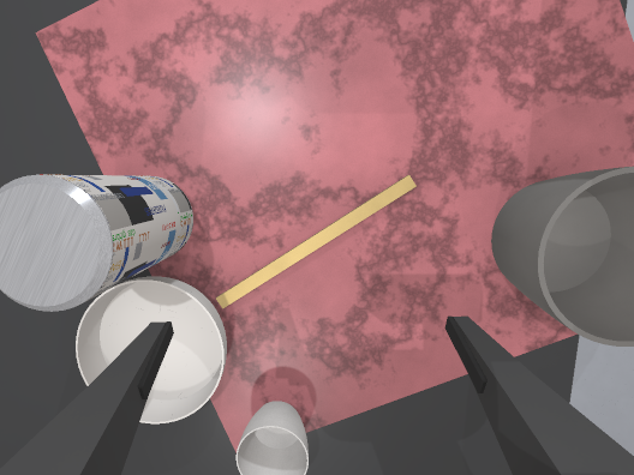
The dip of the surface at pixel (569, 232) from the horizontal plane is 0°.
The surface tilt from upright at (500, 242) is 8°.
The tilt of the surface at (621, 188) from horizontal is 83°.
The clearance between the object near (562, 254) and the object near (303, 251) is 2.6 inches.
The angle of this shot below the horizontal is 81°.
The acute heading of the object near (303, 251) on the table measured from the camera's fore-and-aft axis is 58°.
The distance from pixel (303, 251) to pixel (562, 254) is 7.7 inches.
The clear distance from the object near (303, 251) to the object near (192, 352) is 0.2 inches.
